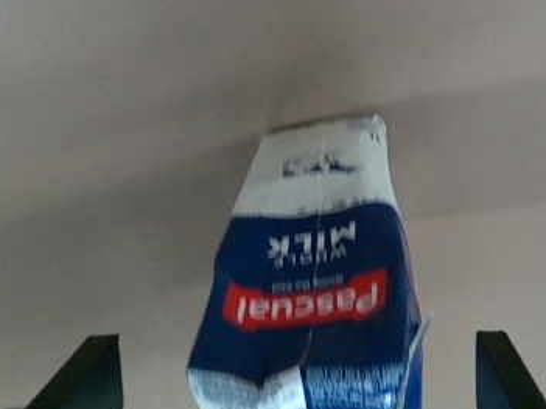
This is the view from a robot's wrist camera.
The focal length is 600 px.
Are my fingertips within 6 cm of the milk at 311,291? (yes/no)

yes

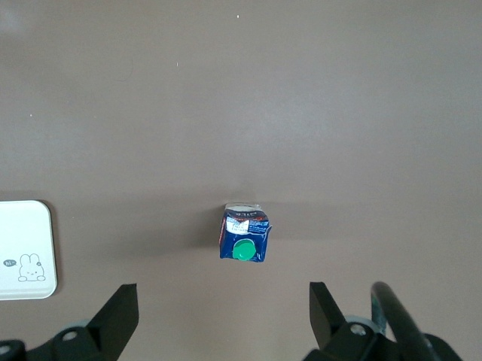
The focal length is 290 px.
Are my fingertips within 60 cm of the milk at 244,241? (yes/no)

yes

